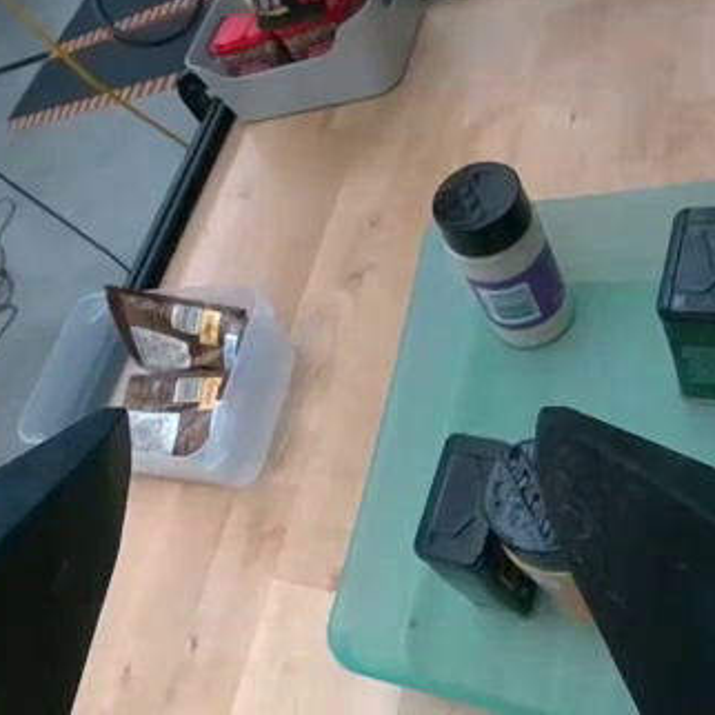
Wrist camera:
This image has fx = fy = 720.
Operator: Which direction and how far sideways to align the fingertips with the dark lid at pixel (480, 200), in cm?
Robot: Maybe 9.5 cm right.
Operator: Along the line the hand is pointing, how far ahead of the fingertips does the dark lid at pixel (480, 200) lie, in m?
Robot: 0.250 m along the approach axis.
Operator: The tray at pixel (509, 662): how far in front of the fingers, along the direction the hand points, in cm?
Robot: About 16.5 cm along the axis.
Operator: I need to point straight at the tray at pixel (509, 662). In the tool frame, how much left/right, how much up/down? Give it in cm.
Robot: The gripper should go 10.6 cm right and 21.0 cm down.
